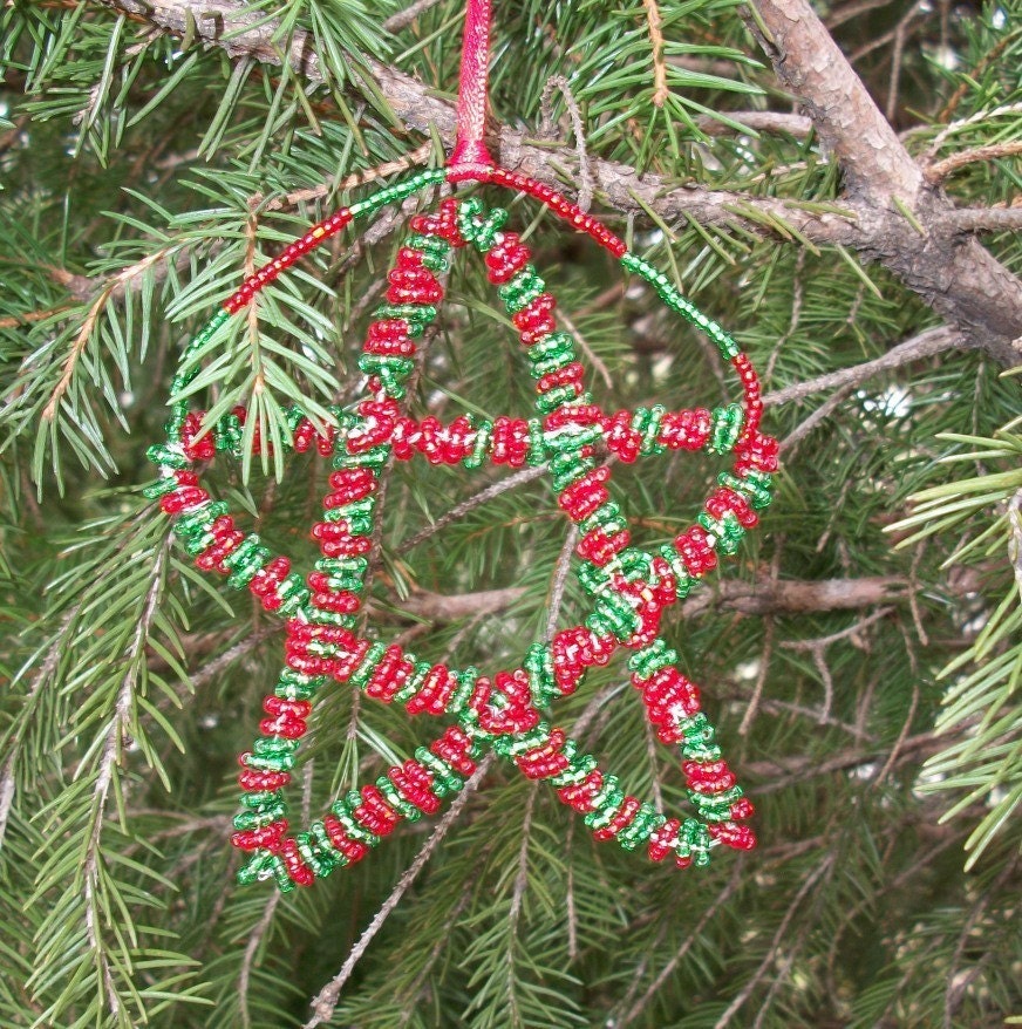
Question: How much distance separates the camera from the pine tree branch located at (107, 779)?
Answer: 12.5 inches.

